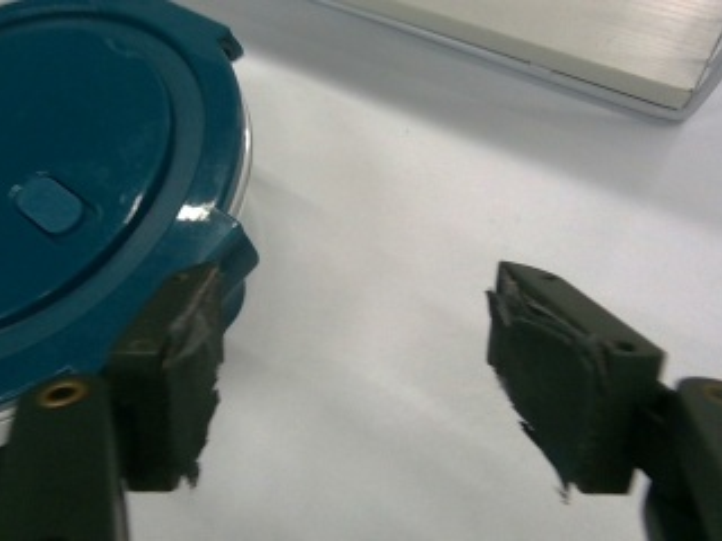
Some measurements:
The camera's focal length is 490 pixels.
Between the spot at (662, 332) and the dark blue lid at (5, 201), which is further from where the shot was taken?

The spot at (662, 332)

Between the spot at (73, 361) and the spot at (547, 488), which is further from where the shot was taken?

The spot at (547, 488)

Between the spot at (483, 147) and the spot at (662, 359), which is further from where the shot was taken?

The spot at (483, 147)

